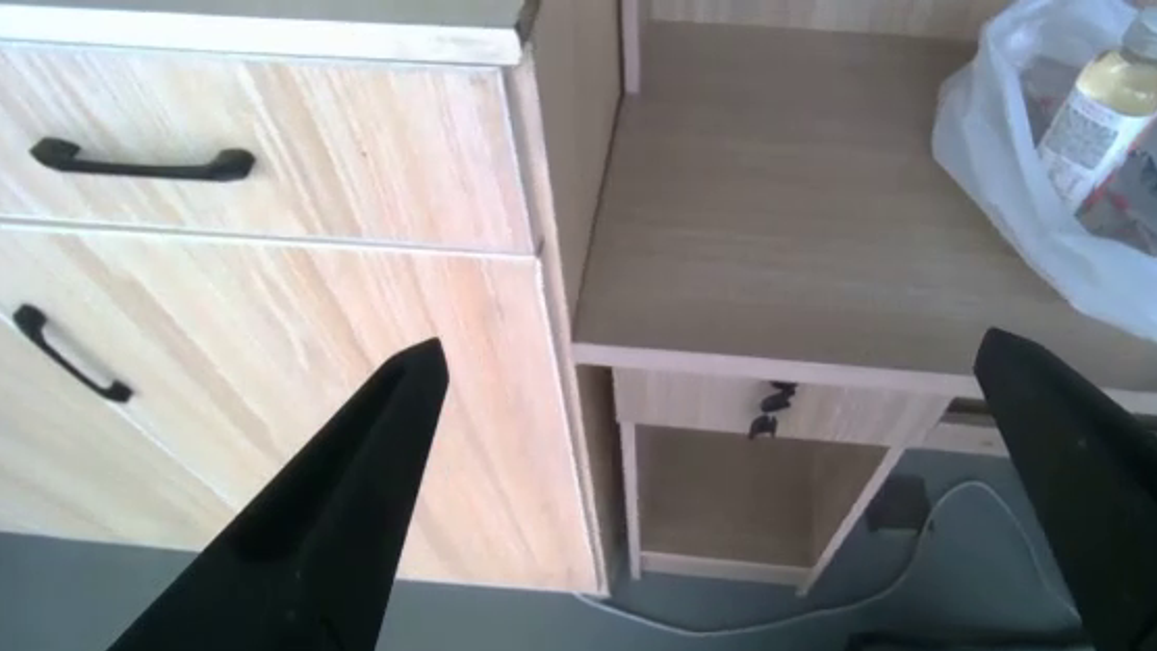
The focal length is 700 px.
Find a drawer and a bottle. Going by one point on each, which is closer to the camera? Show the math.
Drawer: pixel (379, 144), depth ≈ 36.1 cm
Bottle: pixel (1124, 90), depth ≈ 48.2 cm
Depths: 36.1 < 48.2
Answer: drawer
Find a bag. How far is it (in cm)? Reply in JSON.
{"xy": [1155, 263], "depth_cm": 43.0}
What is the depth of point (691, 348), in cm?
51.4
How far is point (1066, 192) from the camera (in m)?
0.548
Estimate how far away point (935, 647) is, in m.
1.045
